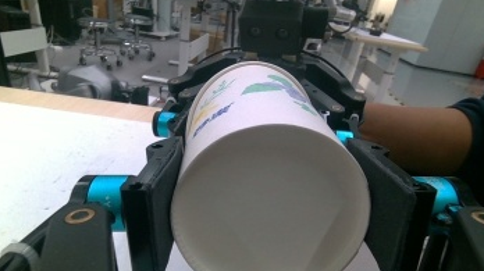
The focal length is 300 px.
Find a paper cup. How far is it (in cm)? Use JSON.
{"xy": [270, 209], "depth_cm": 8.1}
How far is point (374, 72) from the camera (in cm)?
313.5
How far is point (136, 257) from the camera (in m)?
0.08
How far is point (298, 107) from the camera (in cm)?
9.1
